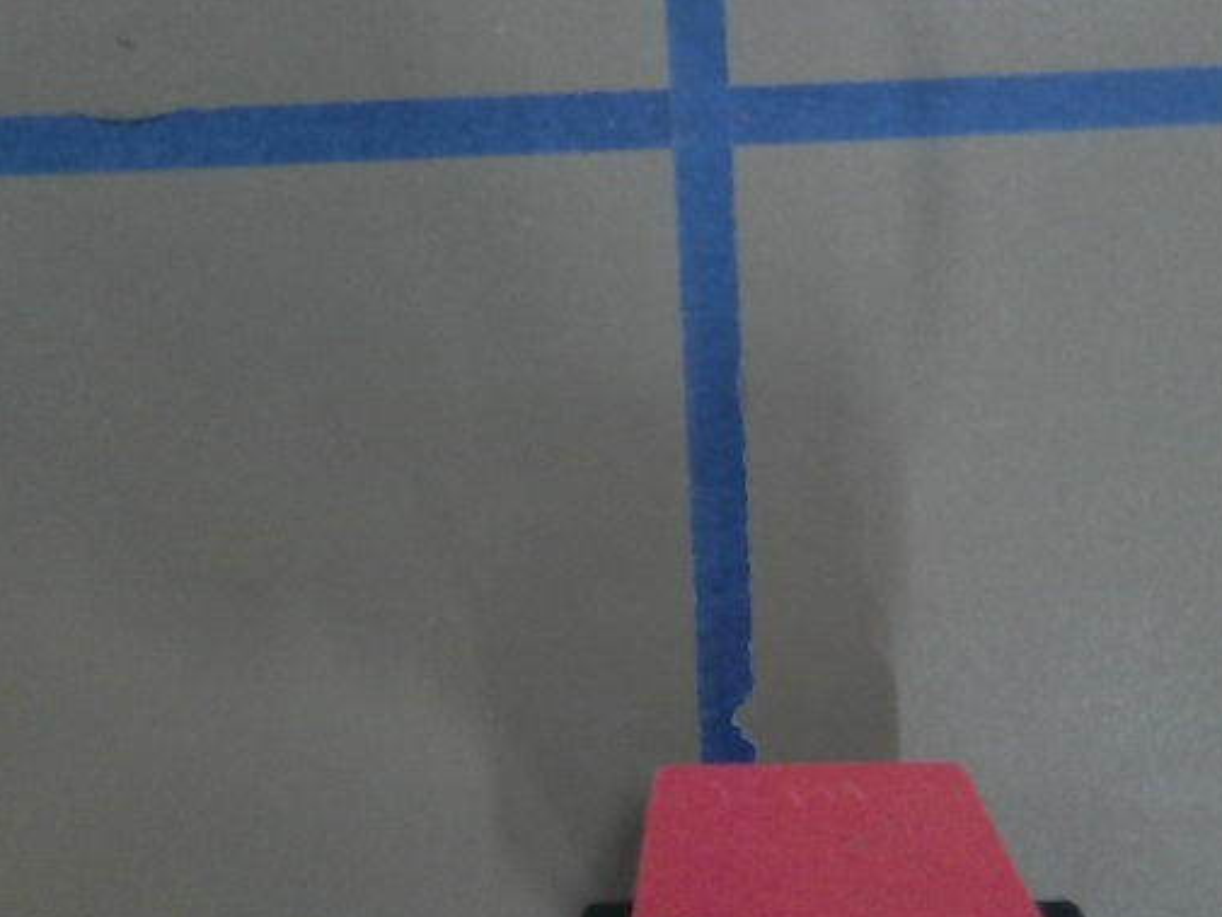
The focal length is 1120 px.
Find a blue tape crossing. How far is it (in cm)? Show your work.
Position in the image: (688, 119)
Edge pixels: (679, 264), (739, 261)
Span in pixels = sqrt((739 - 679)^2 + (264 - 261)^2) = 60 px
Real span ≈ 1.0 cm
Depth = focal length * real span / span in pixels = 1120 * 1.0 / 60 = 18.7 cm
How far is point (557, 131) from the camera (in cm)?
19.1
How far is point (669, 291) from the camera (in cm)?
19.4
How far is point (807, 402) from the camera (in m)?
0.196
